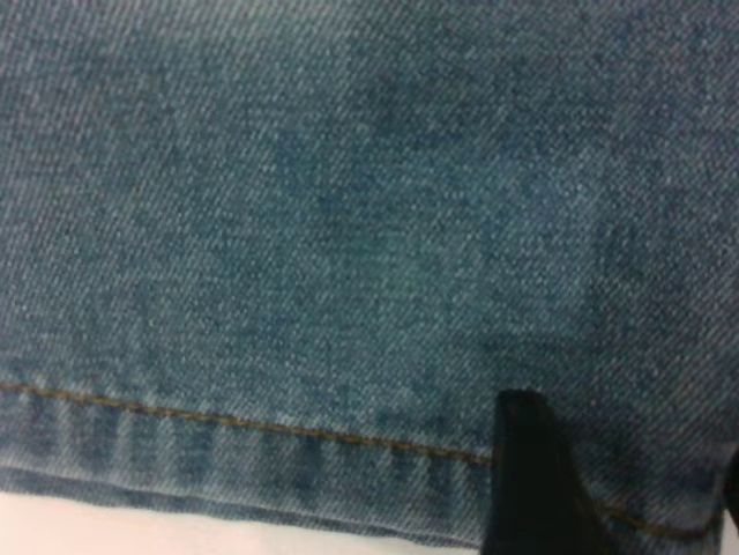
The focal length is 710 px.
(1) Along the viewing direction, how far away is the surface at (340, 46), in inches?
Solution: ~4.4 inches
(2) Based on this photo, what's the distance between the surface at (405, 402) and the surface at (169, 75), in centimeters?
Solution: ~7.0 centimeters
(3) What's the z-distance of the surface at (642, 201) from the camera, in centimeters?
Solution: ~11.4 centimeters
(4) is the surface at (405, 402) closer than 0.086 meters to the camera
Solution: no
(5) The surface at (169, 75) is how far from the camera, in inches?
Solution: ~4.6 inches
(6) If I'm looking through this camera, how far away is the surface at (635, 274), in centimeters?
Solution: ~11.6 centimeters
